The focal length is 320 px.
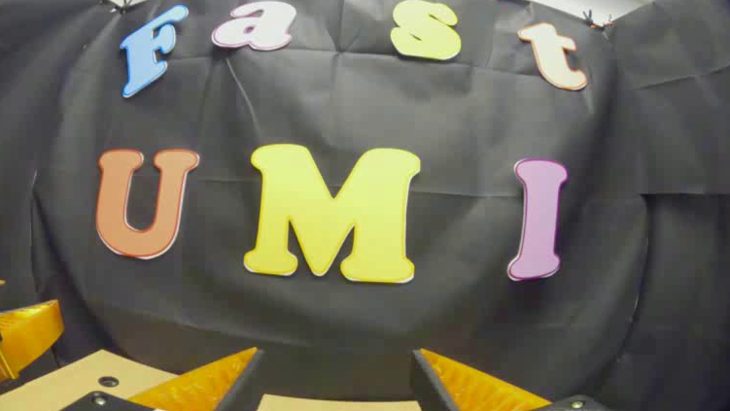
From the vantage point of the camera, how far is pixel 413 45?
2.402ft

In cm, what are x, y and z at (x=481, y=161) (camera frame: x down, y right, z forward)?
(-11.3, 26.5, 66.7)

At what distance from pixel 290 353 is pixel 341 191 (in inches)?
15.84

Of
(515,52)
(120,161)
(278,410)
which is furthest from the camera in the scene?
(515,52)

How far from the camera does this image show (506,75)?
2.405ft

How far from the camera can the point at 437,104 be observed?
694 millimetres

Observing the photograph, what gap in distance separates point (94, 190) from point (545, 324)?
3.859 feet

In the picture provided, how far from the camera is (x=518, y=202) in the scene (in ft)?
2.115

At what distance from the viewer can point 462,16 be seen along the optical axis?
2.521ft

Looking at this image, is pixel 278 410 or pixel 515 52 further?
pixel 515 52

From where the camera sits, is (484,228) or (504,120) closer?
(484,228)

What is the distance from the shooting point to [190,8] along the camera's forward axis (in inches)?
26.44

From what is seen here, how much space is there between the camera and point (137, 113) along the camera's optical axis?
1.988 feet

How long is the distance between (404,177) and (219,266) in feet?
1.447

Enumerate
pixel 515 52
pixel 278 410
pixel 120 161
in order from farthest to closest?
pixel 515 52 → pixel 120 161 → pixel 278 410

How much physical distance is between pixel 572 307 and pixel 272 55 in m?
1.036

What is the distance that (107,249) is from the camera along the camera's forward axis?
1.786 feet

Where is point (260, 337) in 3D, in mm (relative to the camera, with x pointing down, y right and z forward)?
(315, -216, 572)

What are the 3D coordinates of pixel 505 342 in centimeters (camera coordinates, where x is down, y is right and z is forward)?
(35.7, 33.8, 61.0)

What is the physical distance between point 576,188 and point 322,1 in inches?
36.19

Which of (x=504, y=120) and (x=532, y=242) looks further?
(x=504, y=120)

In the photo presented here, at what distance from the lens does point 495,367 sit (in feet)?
1.998

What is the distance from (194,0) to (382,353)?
125.7cm
